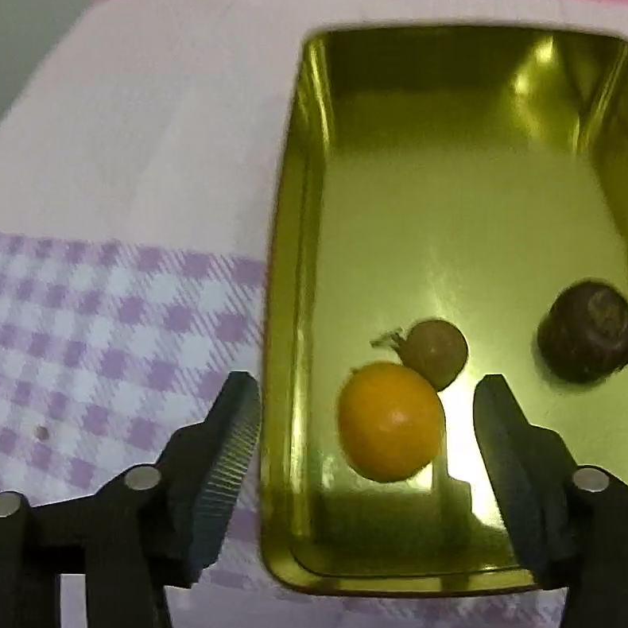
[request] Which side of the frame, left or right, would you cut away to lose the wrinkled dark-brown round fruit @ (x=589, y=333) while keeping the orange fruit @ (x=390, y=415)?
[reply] Right
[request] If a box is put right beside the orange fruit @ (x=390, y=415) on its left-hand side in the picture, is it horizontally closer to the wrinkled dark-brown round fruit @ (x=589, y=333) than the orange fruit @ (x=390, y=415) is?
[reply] No
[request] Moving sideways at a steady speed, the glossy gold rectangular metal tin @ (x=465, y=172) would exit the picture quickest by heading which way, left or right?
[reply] Right
